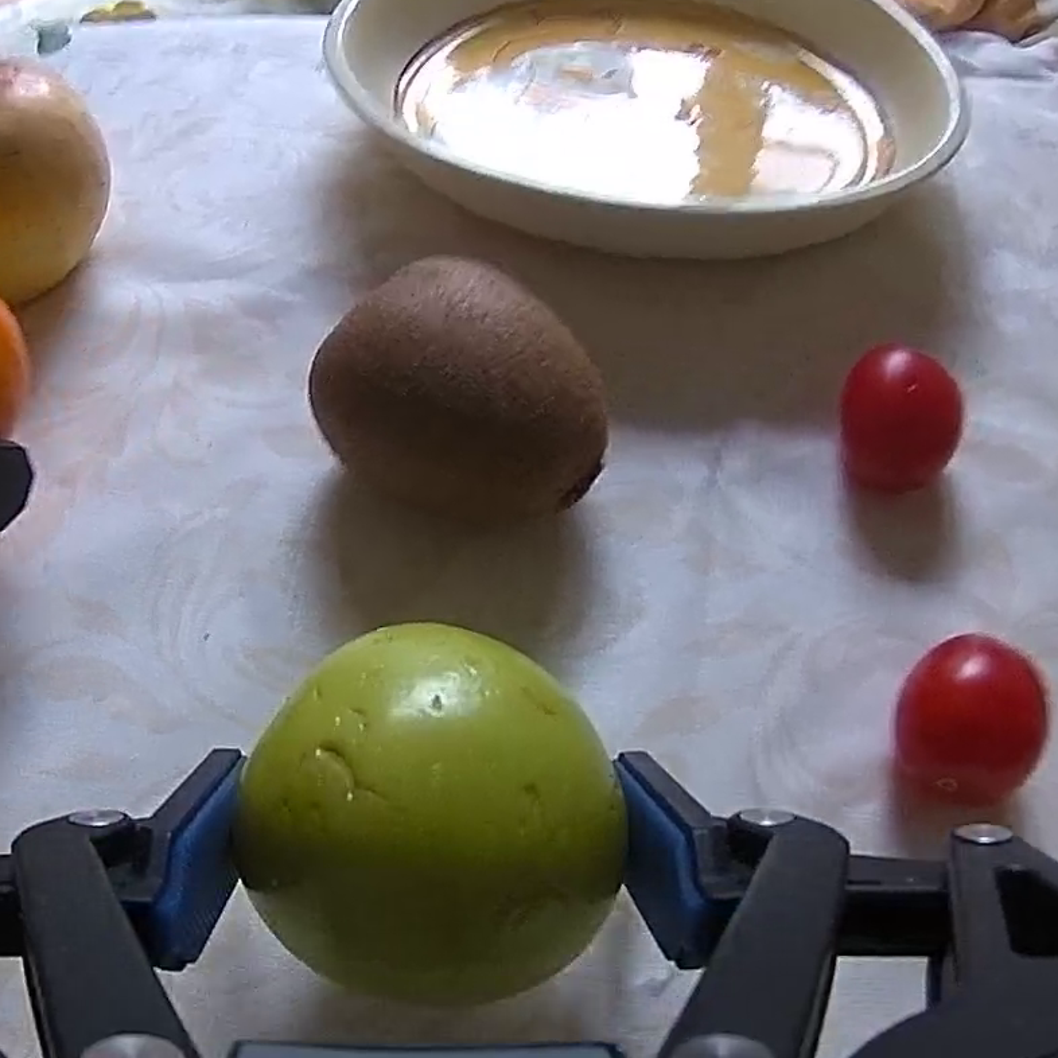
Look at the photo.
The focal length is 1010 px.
I'm curious how wide the green apple @ (427,808) is.
[a] 23 mm [b] 46 mm [c] 94 mm
Answer: [b]
Exceeds 31 mm in width: the kiwi @ (458,395)?
[a] Yes [b] No
Answer: [a]
Of the green apple @ (427,808) and the bowl @ (397,23), which sits deeper in the scene?
[a] the green apple [b] the bowl
Answer: [b]
What's the as-the-crow-flies distance from the kiwi @ (458,395) to the cream plate @ (652,90)?
[a] 172 mm [b] 271 mm
Answer: [a]
